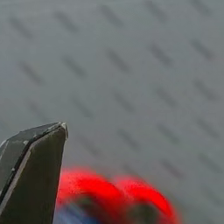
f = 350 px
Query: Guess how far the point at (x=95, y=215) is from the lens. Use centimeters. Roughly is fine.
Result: 20 cm
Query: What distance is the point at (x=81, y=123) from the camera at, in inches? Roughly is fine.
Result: 8 in
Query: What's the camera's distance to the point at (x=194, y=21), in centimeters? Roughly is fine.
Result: 18 cm
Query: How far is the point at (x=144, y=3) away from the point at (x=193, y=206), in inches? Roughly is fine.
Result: 5 in
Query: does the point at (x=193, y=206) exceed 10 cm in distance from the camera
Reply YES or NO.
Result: YES
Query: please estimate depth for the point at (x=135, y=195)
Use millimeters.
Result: 207 mm
